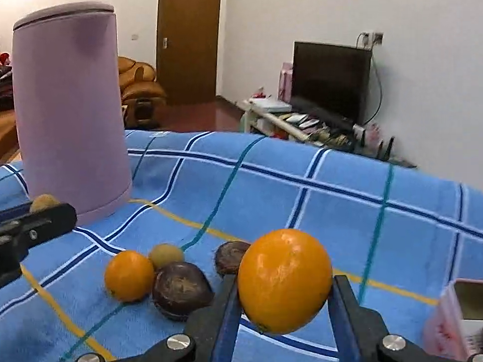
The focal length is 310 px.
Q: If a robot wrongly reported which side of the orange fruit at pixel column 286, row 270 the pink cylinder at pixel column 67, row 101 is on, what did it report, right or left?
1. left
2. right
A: 2. right
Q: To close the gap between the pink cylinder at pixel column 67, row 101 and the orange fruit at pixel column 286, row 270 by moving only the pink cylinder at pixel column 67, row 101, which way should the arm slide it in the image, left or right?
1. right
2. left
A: 1. right
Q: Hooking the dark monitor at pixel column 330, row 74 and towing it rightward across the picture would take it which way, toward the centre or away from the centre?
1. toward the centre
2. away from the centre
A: 2. away from the centre
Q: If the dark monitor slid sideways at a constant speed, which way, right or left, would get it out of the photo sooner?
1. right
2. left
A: 1. right
